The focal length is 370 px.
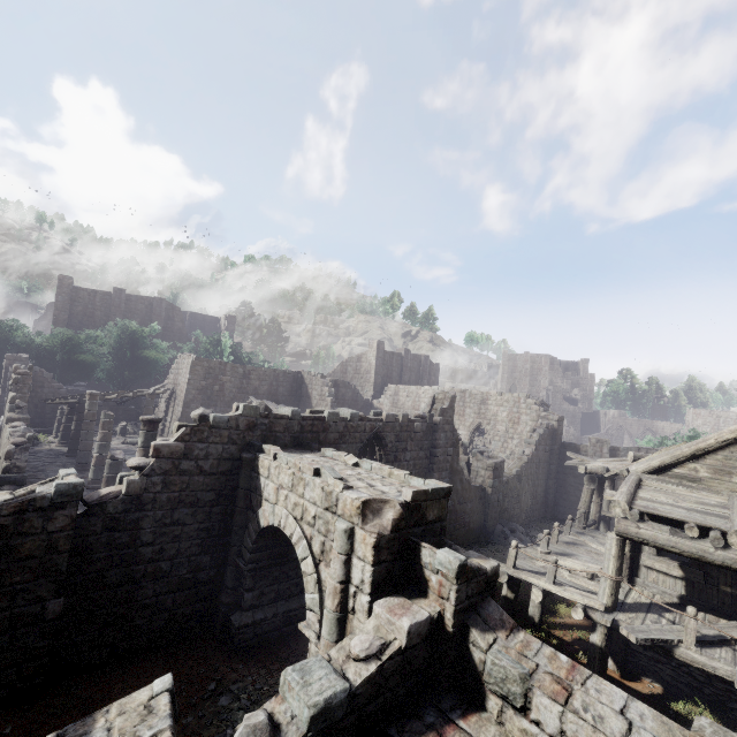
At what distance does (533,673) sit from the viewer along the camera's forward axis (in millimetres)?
5410

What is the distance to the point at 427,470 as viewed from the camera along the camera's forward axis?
16766mm

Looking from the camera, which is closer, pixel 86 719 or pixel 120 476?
pixel 86 719

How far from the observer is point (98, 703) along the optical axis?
733 centimetres

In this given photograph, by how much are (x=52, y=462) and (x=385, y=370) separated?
31.1 m

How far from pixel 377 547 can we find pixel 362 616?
1.20 m

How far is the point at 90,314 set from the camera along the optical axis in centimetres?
4241

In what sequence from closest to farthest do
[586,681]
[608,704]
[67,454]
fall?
[608,704] < [586,681] < [67,454]

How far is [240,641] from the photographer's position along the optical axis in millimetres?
9289

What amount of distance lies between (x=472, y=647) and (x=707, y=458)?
30.0 feet

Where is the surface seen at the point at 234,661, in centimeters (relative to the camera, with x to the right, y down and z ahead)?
(-326, 713, 896)

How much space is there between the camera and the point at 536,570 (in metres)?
11.3

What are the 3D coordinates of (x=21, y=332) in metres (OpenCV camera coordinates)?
(-30.50, -3.19, 32.38)

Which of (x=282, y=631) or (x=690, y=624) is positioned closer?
(x=690, y=624)

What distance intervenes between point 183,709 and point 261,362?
43027 millimetres

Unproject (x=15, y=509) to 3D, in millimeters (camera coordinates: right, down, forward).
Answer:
(-6686, 2672, 6980)

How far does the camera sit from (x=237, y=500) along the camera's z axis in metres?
10.1

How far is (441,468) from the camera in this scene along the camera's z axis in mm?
17031

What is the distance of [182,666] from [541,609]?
10695 millimetres

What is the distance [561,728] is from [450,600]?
6.37ft

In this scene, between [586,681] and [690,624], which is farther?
[690,624]

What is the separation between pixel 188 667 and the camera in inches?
339

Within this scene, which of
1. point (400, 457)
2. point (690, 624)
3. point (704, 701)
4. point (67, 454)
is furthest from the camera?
point (67, 454)
